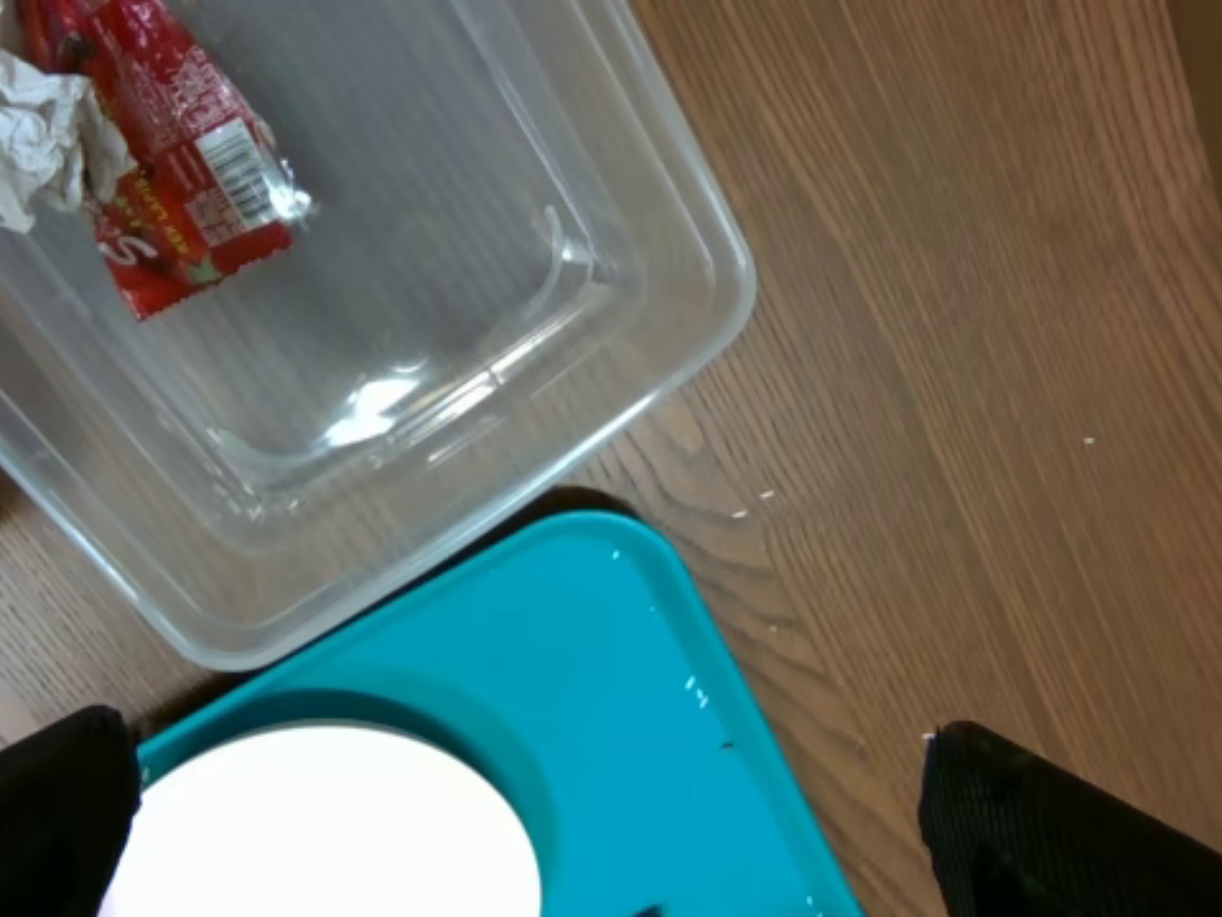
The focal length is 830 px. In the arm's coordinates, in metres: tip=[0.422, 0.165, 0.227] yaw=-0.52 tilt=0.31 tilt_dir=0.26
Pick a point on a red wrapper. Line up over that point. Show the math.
Red wrapper: pixel (199, 217)
Going straight down, the gripper lands at: (398, 405)
Gap right in the picture ~ -0.062 m
Gap up in the picture ~ 0.067 m
Picture right, in the arm's axes = (cos(yaw), sin(yaw)) = (cos(-0.52), sin(-0.52)) = (0.868, -0.497)
Picture up, in the arm's axes = (-sin(yaw), cos(yaw)) = (0.497, 0.868)
Move = gap right * picture right + gap up * picture up = -0.062 * (0.868, -0.497) + 0.067 * (0.497, 0.868) = (-0.021, 0.089) m
Goal = tip + move = (0.422, 0.165) + (-0.021, 0.089) = (0.401, 0.254) m
Length of the move = sqrt((-0.021)**2 + 0.089**2) = 0.091 m
Lined up before moving (within 0.02 m)? 0.091 >= 0.02, so no
